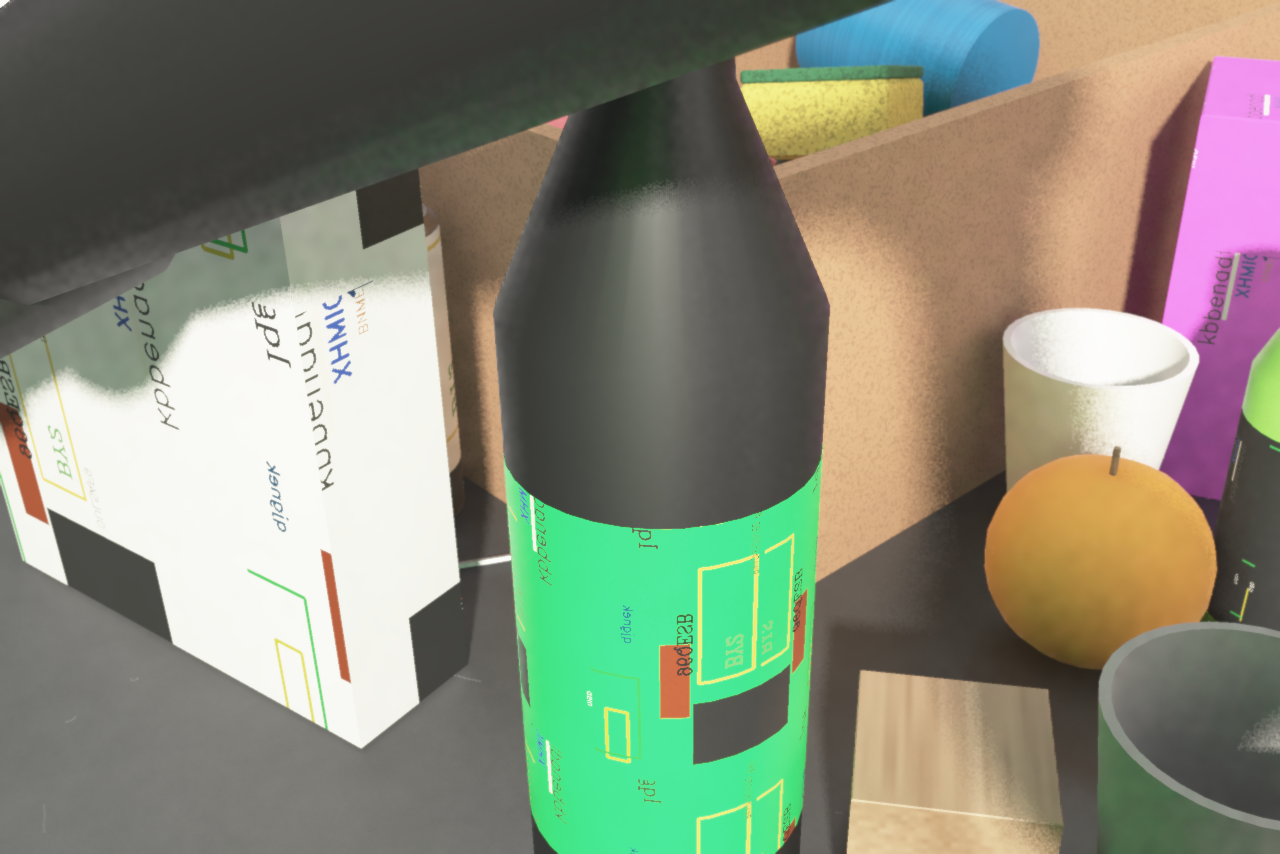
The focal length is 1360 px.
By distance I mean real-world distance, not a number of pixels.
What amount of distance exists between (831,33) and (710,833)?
509 millimetres

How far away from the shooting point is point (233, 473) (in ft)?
1.404

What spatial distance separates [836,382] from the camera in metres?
0.491

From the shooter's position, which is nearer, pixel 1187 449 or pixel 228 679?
pixel 228 679

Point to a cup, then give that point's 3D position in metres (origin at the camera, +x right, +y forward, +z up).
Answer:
[1086,409], at (0.164, 0.500, 0.006)

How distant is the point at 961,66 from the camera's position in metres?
0.680

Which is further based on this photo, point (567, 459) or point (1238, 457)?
point (1238, 457)

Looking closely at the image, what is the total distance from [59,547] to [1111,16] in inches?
22.63

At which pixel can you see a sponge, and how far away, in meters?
(829,104), 0.597 meters

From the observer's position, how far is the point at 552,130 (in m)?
0.480

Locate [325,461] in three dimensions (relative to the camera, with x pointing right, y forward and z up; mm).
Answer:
(-92, 400, -10)

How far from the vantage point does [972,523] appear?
564mm

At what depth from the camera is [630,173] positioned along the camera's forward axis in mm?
272

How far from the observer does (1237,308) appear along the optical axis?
536 millimetres

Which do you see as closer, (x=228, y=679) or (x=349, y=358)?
(x=349, y=358)

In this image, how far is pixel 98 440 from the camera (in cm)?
47.1

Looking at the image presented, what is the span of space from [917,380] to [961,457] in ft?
0.198

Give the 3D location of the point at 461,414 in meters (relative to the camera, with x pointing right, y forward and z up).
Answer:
(-0.077, 0.587, 0.005)

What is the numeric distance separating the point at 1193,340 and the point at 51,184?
45.6 centimetres
